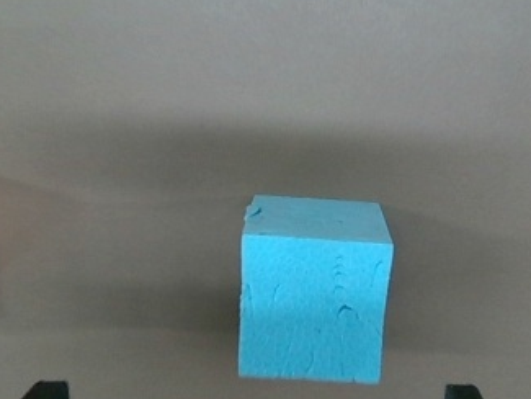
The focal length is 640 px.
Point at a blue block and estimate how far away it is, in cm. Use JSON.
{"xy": [317, 254], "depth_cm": 24.6}
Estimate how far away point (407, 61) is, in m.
0.29
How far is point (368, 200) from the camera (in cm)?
30.1
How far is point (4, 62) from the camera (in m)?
0.29
